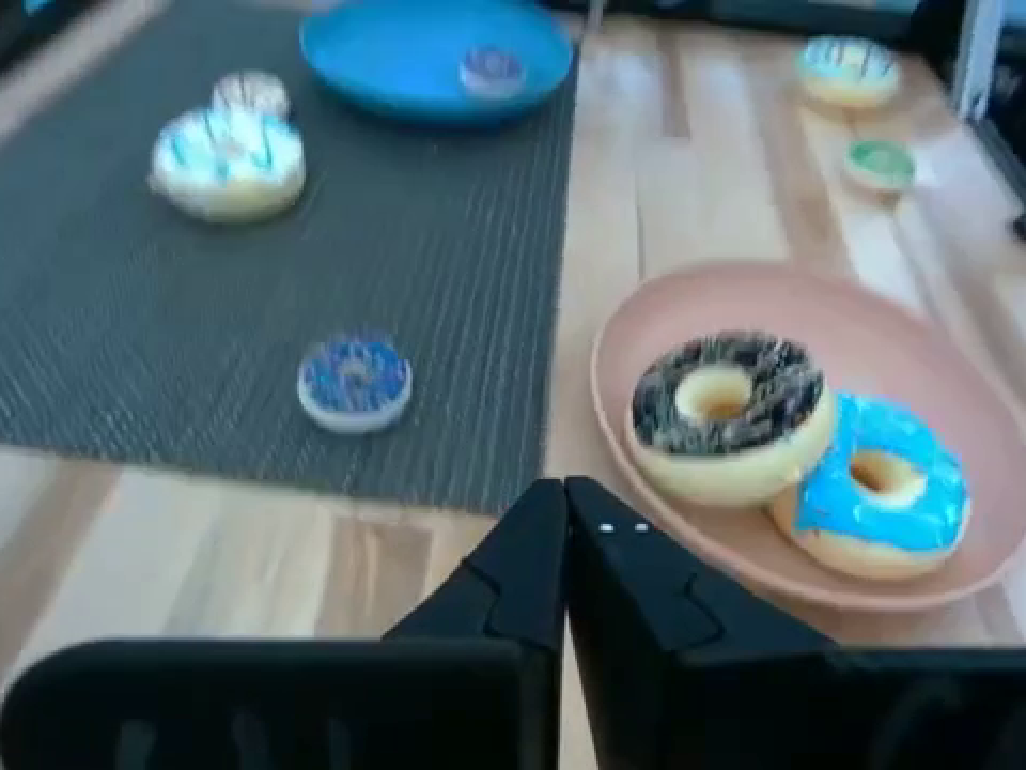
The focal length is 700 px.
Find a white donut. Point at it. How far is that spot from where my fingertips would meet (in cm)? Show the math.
Where the fingertips would meet: at (570, 513), depth ≈ 11.0 cm
White donut: at (227, 172), depth ≈ 37.9 cm
Ahead = object depth − fingertip depth = 37.9 − 11.0 = 26.9 cm
Right of the fingertips ≈ -16.3 cm
Down from the fingertips ≈ -14.0 cm
Distance = √(ahead² + right² + down²) = √(26.9² + (-16.3)² + (-14.0)²) = 34.4 cm
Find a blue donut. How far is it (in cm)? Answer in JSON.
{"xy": [915, 525], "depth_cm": 25.8}
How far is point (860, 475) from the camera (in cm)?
28.3
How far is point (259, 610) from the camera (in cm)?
24.7
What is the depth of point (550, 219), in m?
0.426
